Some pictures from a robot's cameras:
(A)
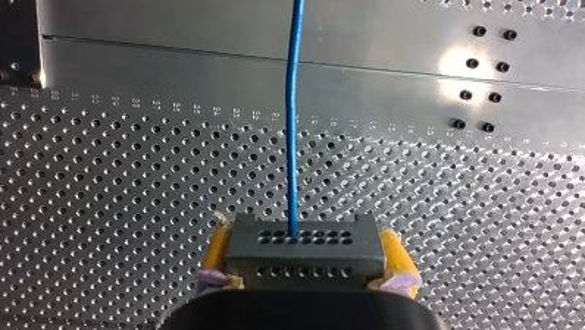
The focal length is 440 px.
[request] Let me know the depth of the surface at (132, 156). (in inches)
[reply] 18.2
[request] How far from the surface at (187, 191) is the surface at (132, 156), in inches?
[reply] 2.6
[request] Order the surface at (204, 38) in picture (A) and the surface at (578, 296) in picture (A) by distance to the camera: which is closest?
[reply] surface at (204, 38) in picture (A)
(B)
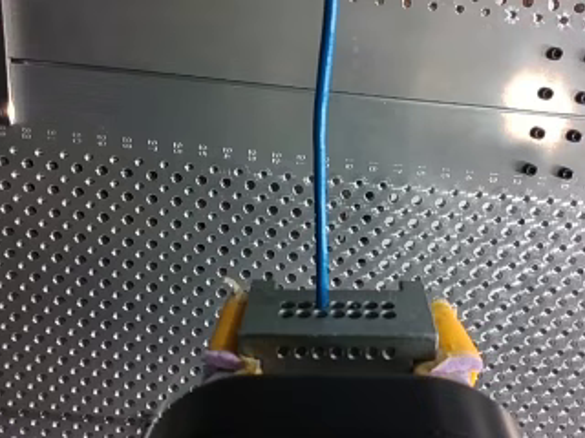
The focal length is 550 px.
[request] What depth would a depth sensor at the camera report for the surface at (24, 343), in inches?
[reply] 20.2
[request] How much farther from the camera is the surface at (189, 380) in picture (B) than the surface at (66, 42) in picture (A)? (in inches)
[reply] 3.4
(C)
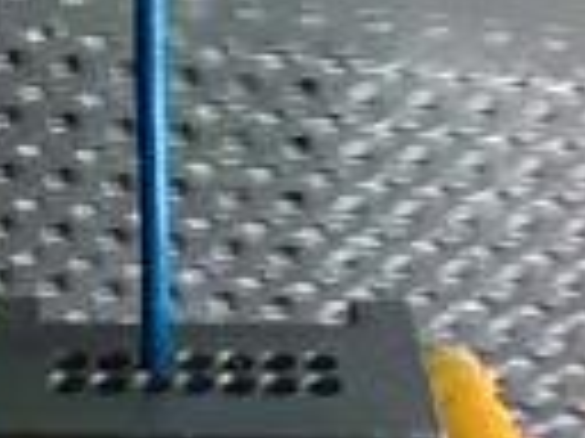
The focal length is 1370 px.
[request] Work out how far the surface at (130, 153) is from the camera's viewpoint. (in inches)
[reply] 18.3
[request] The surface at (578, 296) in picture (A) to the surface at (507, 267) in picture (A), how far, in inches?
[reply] 3.8
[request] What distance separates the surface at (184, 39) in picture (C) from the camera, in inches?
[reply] 17.8
